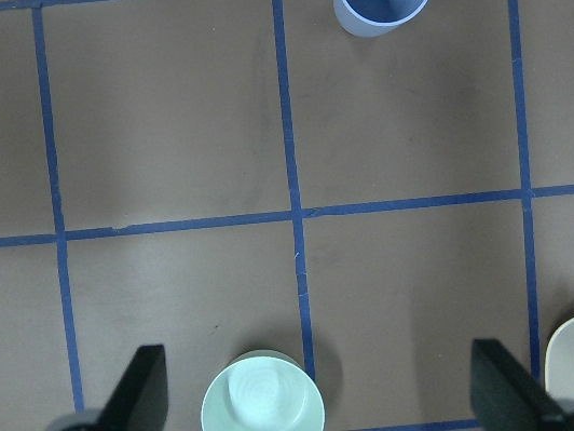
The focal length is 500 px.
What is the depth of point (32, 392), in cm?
52.6
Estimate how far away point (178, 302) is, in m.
0.520
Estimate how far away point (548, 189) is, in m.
0.512
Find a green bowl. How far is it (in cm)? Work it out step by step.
Position in the image: (263, 398)
Endpoints: (207, 390), (318, 390)
Size in pixels = 318 - 207 = 111 px
Actual size ≈ 10.9 cm
Depth = focal length · actual size / size in pixels = 500 · 10.9 / 111 = 49.1 cm
